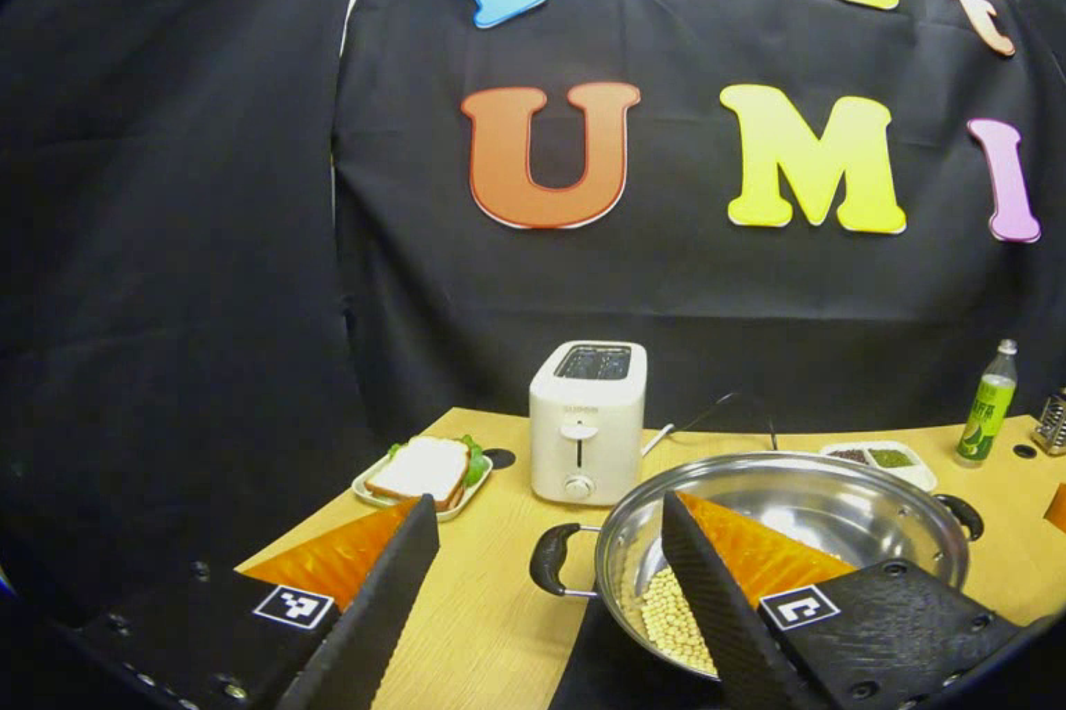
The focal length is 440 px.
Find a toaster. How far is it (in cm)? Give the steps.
Position in the image: (587, 421)
Edges: (529, 419), (642, 426)
Apparent span = √((642 − 529)² + (426 − 419)²) = 113 px
True span ≈ 11.1 cm
Distance = focal length × true span / apparent span = 440 × 11.1 / 113 = 43.2 cm
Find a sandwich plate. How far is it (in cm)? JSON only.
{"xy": [421, 472], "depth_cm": 41.8}
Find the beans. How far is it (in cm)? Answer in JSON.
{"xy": [670, 627], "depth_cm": 20.6}
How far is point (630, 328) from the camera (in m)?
0.724
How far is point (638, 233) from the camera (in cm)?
70.2
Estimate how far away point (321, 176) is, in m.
0.681
